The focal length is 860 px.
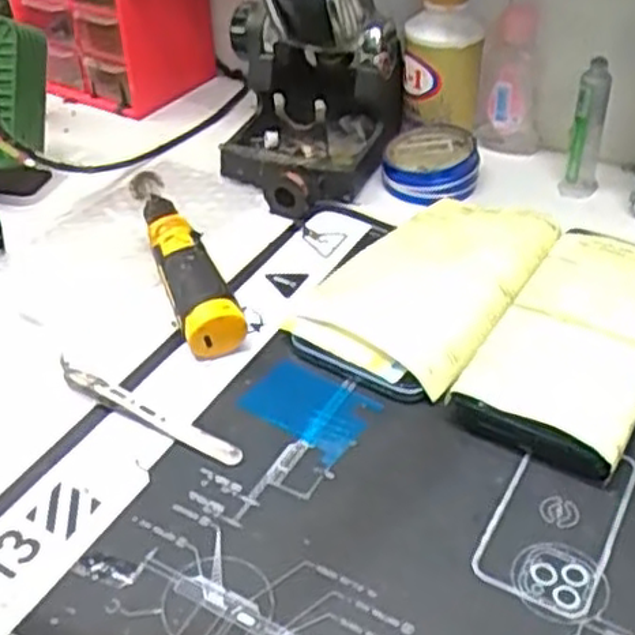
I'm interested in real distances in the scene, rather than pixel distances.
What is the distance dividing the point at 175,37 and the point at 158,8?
0.148 ft

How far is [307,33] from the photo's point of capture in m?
0.555

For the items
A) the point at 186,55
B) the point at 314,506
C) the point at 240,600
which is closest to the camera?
the point at 240,600

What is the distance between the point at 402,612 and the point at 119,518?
0.125m

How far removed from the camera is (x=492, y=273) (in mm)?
462

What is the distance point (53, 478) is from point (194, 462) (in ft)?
0.203

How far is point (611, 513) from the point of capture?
36.4 centimetres

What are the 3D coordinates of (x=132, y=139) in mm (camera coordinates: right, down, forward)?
(-146, -140, 674)

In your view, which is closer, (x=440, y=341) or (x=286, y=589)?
(x=286, y=589)

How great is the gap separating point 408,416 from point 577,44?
0.300 m

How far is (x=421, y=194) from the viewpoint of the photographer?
1.822 feet

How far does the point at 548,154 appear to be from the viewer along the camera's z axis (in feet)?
1.982

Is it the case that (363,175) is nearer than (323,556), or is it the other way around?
(323,556)

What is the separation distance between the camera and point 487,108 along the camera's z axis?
23.30 inches

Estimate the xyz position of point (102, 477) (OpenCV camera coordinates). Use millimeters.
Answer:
(-95, 71, 382)

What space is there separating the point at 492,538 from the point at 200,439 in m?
0.137

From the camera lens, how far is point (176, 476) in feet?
1.257

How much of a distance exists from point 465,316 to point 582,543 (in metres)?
0.126

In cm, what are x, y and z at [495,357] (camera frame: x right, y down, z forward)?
(8.5, 1.9, 41.2)

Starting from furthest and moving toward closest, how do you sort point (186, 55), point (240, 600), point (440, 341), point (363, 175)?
point (186, 55), point (363, 175), point (440, 341), point (240, 600)

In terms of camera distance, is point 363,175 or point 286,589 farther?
point 363,175

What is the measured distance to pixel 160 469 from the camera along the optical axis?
0.386 metres

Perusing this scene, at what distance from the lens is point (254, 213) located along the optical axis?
0.549 metres
